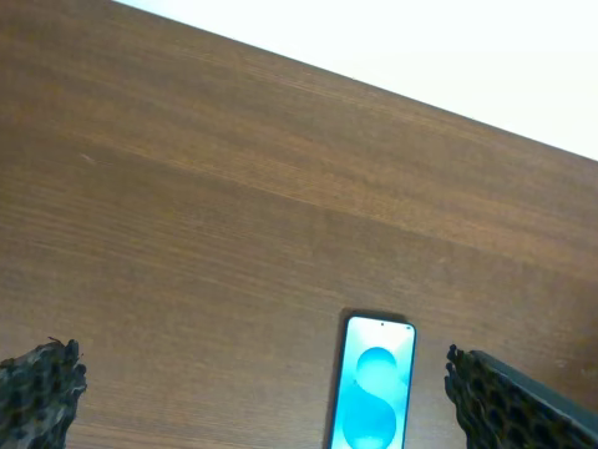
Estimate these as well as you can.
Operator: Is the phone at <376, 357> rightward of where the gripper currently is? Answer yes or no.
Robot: Yes
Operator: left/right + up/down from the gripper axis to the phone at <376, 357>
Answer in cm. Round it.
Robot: Right: 10 cm; down: 23 cm.
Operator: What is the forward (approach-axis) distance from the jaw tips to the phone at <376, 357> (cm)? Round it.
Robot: 24 cm.
